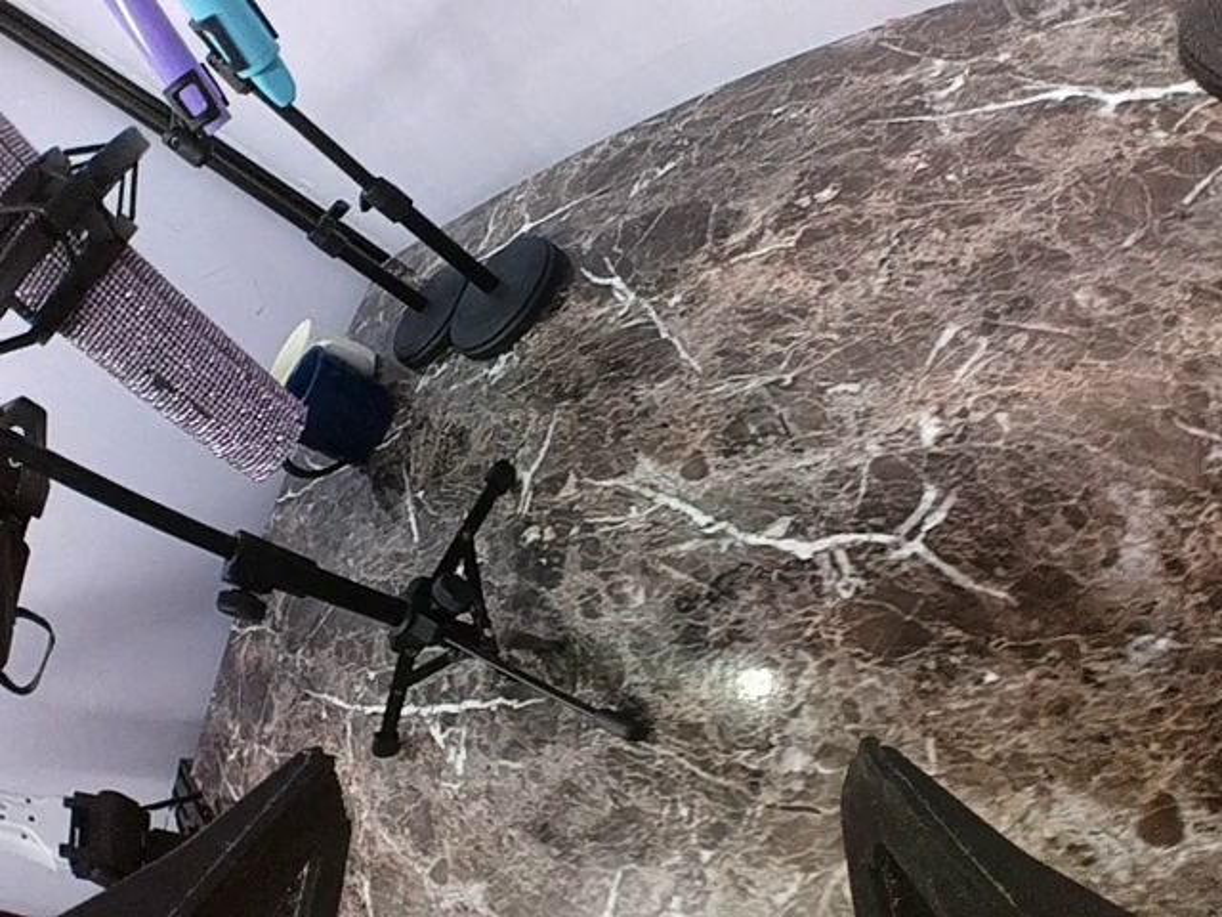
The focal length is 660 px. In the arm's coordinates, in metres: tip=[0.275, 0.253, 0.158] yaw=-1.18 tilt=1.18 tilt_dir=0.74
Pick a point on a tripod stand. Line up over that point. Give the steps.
Tripod stand: at (422, 619)
Where the gripper would land: (877, 805)
Offset right in the image ≈ -0.180 m
Offset up in the image ≈ 0.098 m
Image right, in the arm's axes = (cos(yaw), sin(yaw)) = (cos(-1.18), sin(-1.18)) = (0.381, -0.925)
Image up, in the arm's axes = (-sin(yaw), cos(yaw)) = (0.925, 0.381)
Move = offset right × image right + offset up × image up = -0.180 × (0.381, -0.925) + 0.098 × (0.925, 0.381) = (0.022, 0.204) m
New position = tip + move = (0.275, 0.253) + (0.022, 0.204) = (0.297, 0.457) m
Length of the move = √(0.022² + 0.204²) = 0.205 m
Lined up before the move (within 0.02 m)? 0.205 ≥ 0.02, so no
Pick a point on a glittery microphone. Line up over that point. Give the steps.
Glittery microphone: at (134, 323)
Where the gripper would land: (877, 805)
Offset right in the image ≈ -0.119 m
Offset up in the image ≈ 0.124 m
Image right, in the arm's axes = (cos(yaw), sin(yaw)) = (cos(-1.18), sin(-1.18)) = (0.381, -0.925)
Image up, in the arm's axes = (-sin(yaw), cos(yaw)) = (0.925, 0.381)
Move = offset right × image right + offset up × image up = -0.119 × (0.381, -0.925) + 0.124 × (0.925, 0.381) = (0.069, 0.157) m
New position = tip + move = (0.275, 0.253) + (0.069, 0.157) = (0.344, 0.410) m
Length of the move = √(0.069² + 0.157²) = 0.171 m
Lined up before the move (within 0.02 m)? 0.171 ≥ 0.02, so no
